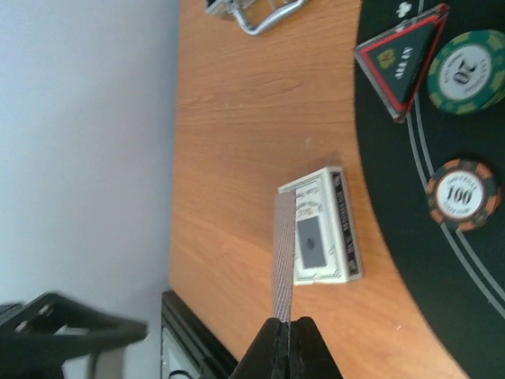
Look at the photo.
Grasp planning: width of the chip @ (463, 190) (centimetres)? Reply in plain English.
Close to 3.8 cm.
